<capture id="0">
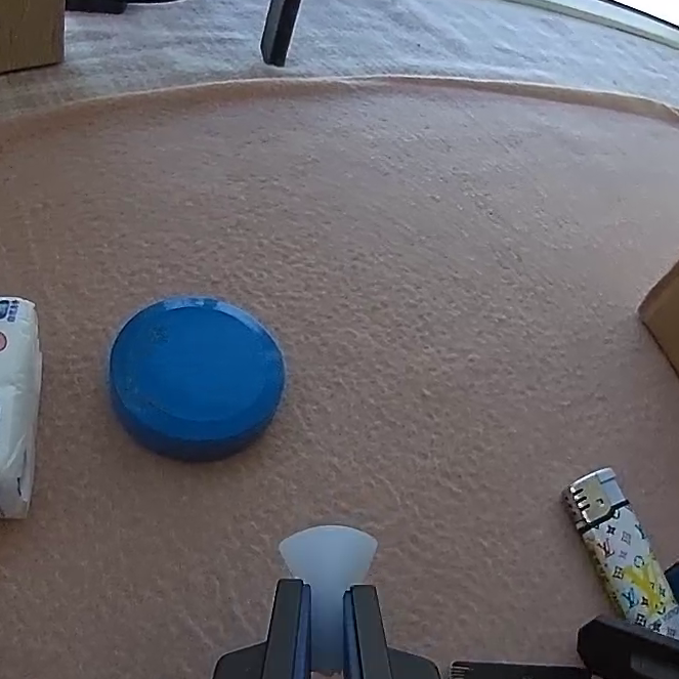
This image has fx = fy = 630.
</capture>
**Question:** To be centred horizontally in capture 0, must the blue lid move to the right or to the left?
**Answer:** right

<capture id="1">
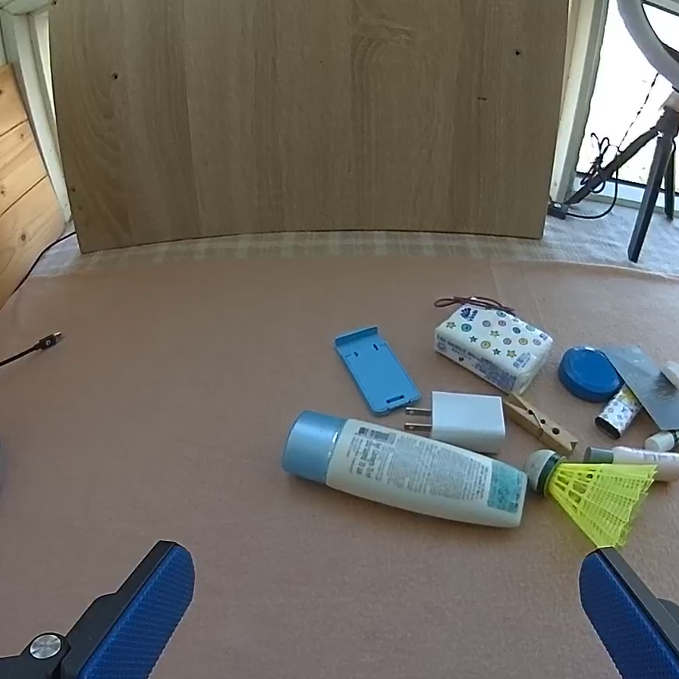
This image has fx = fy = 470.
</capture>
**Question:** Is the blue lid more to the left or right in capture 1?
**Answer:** right

